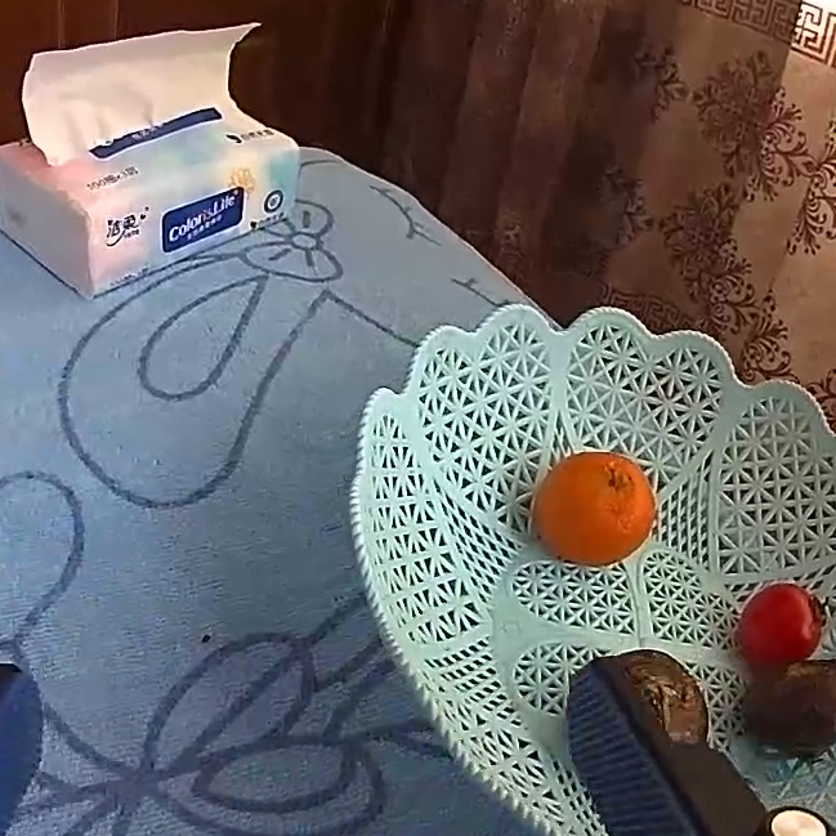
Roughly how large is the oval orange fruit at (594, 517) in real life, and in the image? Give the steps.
Physical size ≈ 3.7 cm
Edges: (594, 451), (594, 566)
Size in pixels = 566 - 451 = 115 px
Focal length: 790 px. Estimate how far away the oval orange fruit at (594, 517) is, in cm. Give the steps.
Distance from the camera = focal length × physical size / size in pixels = 790 × 3.7 / 115 = 25.4 cm
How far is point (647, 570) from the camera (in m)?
0.256
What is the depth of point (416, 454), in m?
0.234
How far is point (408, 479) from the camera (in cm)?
23.0
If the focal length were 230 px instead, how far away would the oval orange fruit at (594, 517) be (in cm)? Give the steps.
Distance from the camera = focal length × physical size / size in pixels = 230 × 3.7 / 115 = 7.4 cm
